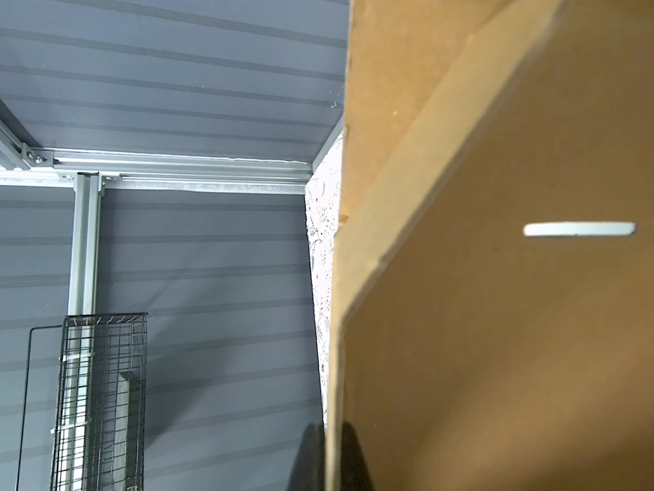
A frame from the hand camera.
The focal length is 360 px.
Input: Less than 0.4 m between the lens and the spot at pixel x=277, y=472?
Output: nope
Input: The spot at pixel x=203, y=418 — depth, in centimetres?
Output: 59.3 cm
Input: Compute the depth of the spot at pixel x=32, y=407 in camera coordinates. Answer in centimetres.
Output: 52.7 cm
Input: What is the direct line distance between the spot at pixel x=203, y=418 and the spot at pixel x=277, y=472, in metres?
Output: 0.153 m
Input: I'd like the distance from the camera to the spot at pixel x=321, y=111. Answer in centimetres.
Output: 53.2 cm
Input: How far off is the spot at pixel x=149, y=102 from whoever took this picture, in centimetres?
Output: 48.5 cm
